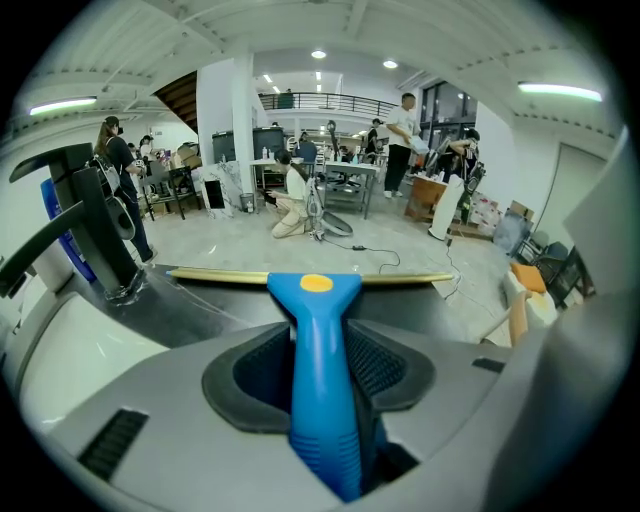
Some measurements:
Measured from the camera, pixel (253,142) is 203 cm away.
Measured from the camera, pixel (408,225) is 219 cm away.
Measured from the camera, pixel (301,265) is 135 cm away.
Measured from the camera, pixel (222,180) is 174 cm away.
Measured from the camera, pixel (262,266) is 131 cm away.
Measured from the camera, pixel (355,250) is 157 cm away.
